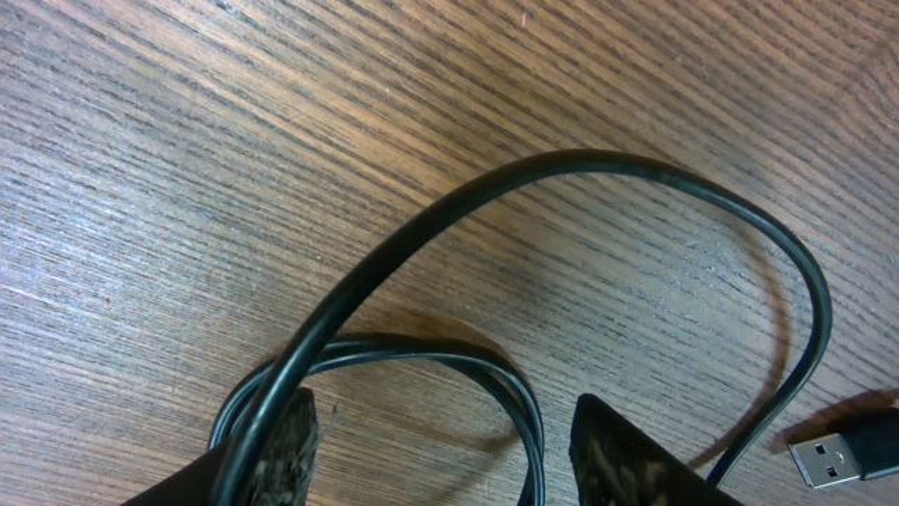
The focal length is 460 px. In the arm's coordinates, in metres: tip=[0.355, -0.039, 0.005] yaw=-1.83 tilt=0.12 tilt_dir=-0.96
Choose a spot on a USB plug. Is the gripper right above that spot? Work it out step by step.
USB plug: pixel (836, 453)
Spot straight below the gripper: (441, 369)
Gap right in the image ≈ 0.112 m
Gap up in the image ≈ -0.031 m
Image right, in the arm's axes = (cos(yaw), sin(yaw)) = (cos(-1.83), sin(-1.83)) = (-0.256, -0.967)
Image up, in the arm's axes = (-sin(yaw), cos(yaw)) = (0.967, -0.256)
Move = gap right × image right + gap up × image up = 0.112 × (-0.256, -0.967) + (-0.031) × (0.967, -0.256) = (-0.059, -0.100) m
Target = tip + move = (0.355, -0.039) + (-0.059, -0.100) = (0.296, -0.139) m
Distance to move = √((-0.059)² + (-0.100)²) = 0.116 m
Lined up (within 0.02 m)? 0.116 ≥ 0.02, so no
